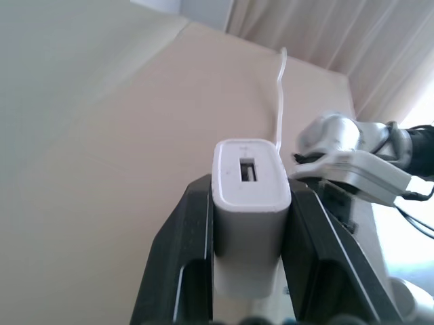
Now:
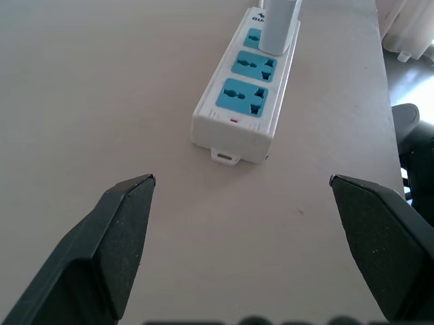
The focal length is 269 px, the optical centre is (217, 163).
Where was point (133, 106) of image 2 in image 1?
out of view
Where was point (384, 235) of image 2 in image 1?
on the gripper
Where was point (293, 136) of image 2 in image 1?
out of view
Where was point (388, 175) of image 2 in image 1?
out of view
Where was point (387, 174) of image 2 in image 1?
out of view
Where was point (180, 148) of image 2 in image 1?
out of view
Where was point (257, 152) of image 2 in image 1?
out of view
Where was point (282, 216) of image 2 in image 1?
out of view
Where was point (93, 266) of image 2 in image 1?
on the gripper
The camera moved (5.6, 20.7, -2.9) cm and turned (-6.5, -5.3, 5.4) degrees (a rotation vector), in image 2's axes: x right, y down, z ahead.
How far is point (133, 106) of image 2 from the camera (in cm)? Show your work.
Match in image 1: out of view, so can't triangulate
Estimated depth ≈ 22.6 cm
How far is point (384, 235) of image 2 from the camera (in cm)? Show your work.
Match in image 1: it moves with the camera, so can't triangulate
Estimated depth ≈ 7.1 cm
